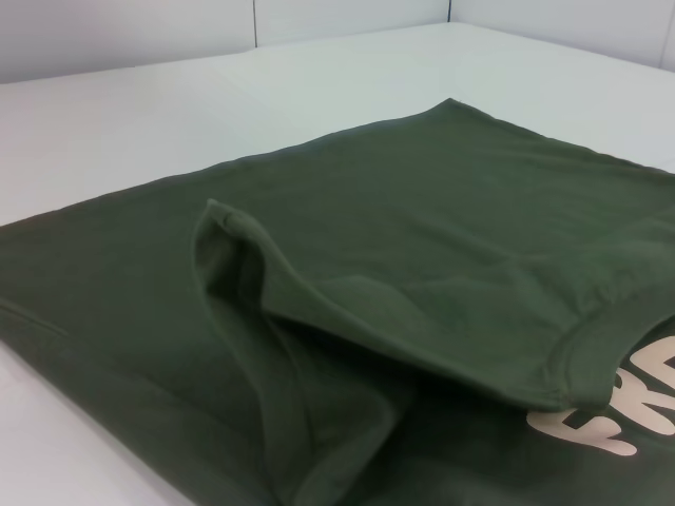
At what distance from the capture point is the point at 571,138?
619 mm

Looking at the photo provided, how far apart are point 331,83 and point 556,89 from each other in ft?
0.87

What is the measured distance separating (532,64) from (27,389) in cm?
76.7

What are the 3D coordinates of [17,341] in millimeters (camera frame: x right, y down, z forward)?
(-162, 43, 336)

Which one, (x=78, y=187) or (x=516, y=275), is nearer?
(x=516, y=275)

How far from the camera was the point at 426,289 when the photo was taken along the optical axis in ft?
1.24

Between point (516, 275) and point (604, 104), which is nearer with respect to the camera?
point (516, 275)

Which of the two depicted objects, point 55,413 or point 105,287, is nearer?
point 55,413

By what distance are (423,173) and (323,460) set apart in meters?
0.32

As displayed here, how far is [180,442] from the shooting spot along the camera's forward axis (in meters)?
0.28

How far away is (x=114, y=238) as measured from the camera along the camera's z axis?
435 mm

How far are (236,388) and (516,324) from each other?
152 mm

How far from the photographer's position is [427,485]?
0.25 meters

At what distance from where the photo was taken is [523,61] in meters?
0.88

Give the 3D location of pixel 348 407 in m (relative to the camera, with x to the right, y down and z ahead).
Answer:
(0.008, 0.066, 0.281)

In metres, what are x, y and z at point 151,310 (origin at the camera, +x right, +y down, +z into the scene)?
(-0.100, 0.030, 0.361)

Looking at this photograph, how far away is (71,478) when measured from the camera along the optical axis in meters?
0.26

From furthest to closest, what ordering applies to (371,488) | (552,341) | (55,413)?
(552,341)
(55,413)
(371,488)

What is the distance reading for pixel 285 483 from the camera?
0.26 metres

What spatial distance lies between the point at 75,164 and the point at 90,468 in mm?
347

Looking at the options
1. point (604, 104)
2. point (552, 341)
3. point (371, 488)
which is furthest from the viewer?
point (604, 104)

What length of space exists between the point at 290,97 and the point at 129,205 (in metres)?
0.30

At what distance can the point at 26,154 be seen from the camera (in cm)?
56.7
